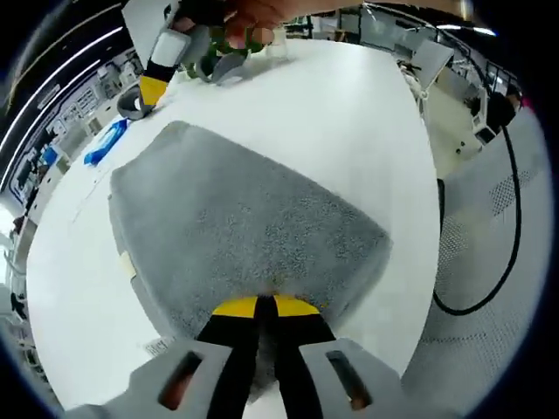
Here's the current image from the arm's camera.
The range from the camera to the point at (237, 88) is 36.8 centimeters.
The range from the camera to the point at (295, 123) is 24.6 centimeters.
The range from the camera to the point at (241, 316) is 7.9 centimeters.
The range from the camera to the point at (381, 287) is 12.3 centimeters.
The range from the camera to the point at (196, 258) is 14.5 centimeters.
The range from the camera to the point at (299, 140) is 22.3 centimeters.
